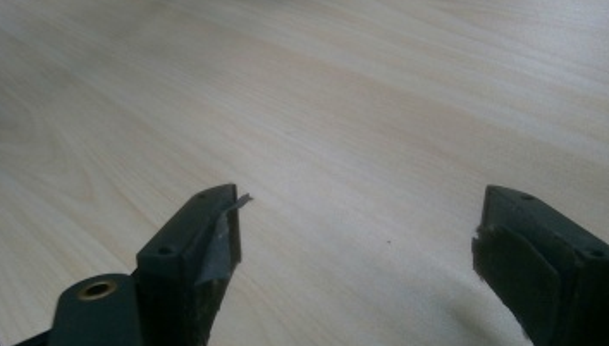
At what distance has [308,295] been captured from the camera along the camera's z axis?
5.51 inches

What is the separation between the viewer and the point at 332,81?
0.646 feet

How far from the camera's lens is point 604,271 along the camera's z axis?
6.0cm

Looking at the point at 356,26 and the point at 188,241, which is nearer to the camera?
the point at 188,241

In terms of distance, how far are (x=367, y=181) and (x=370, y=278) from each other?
4.2 cm

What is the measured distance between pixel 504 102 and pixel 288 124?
0.102 metres

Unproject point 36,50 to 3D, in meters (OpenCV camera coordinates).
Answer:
(-0.198, -0.091, 0.289)

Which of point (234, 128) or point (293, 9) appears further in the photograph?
point (293, 9)

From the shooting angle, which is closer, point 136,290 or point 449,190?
point 136,290

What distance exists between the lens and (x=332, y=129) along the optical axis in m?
0.179

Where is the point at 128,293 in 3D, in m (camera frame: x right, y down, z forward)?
(-0.030, 0.021, 0.065)

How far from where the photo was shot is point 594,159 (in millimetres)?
141

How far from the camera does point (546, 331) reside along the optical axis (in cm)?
6.8

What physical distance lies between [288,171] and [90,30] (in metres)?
0.218

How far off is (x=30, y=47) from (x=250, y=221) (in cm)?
25.2

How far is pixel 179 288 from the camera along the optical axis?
2.68 inches

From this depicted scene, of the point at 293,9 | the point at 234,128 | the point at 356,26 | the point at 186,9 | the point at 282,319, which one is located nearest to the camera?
the point at 282,319

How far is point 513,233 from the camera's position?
7.8 cm

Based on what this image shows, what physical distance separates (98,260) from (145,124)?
3.11 inches

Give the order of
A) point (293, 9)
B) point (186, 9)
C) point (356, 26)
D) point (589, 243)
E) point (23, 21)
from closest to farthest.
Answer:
point (589, 243), point (356, 26), point (293, 9), point (186, 9), point (23, 21)

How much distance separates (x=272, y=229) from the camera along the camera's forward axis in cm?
15.8

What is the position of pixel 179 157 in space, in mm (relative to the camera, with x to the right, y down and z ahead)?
(-63, -8, 194)
